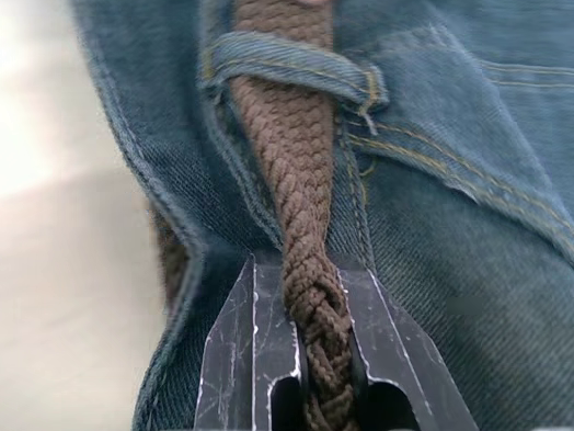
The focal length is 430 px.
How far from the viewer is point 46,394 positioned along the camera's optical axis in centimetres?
8.5

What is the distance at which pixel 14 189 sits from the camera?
3.82 inches

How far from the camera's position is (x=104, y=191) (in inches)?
3.92

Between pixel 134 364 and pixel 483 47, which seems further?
pixel 483 47

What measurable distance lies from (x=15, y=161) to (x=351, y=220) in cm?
8.1

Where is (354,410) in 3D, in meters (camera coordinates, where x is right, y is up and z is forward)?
(0.010, -0.028, 0.063)

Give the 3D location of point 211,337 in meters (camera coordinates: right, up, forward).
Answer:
(-0.012, -0.019, 0.066)

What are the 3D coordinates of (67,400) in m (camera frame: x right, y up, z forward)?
(-0.044, -0.037, 0.085)

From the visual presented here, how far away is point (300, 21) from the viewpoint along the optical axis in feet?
0.332

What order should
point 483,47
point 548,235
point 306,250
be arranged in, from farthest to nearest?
1. point 483,47
2. point 548,235
3. point 306,250

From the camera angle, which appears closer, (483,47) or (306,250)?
(306,250)

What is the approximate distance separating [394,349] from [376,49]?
0.265 feet

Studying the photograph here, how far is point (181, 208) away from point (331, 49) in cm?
5.2

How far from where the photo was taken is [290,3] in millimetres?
102

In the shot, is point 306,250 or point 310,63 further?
point 310,63

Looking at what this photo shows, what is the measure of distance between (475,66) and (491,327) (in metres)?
0.074

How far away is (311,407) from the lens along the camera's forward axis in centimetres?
6.2

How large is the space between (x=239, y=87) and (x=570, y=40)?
12.1 centimetres

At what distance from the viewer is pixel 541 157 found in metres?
0.121

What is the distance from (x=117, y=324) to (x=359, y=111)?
0.242 ft

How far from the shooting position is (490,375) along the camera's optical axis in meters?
0.085

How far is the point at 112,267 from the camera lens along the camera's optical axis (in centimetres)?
9.5

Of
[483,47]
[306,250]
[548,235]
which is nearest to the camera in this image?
[306,250]
